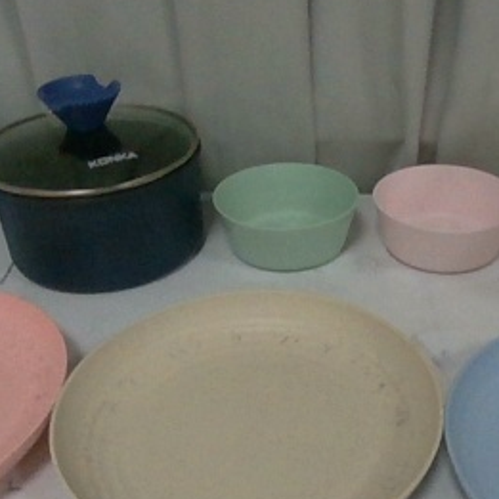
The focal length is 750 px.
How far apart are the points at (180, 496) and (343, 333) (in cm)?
15.9
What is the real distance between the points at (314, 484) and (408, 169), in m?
0.340
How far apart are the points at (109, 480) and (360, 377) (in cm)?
17.2
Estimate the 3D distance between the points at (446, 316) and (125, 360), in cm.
23.8
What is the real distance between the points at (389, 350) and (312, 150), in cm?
25.4
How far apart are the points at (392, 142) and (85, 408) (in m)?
0.360
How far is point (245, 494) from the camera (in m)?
0.415
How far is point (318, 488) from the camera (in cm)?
42.3
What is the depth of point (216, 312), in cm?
52.6
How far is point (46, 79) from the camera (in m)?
0.602
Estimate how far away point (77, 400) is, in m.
0.445
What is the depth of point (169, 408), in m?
0.470
